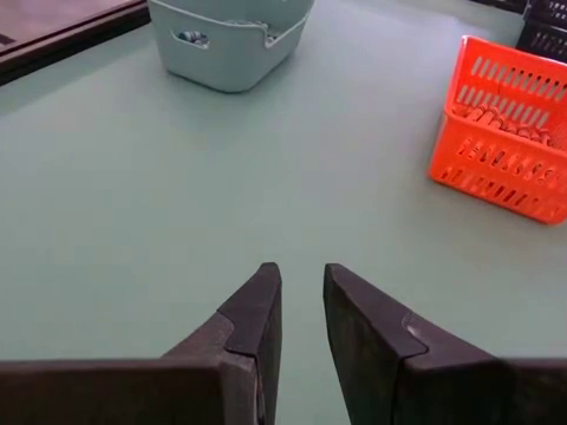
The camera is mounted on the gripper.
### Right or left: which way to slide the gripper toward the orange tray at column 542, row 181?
right

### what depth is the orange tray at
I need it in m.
about 0.239 metres

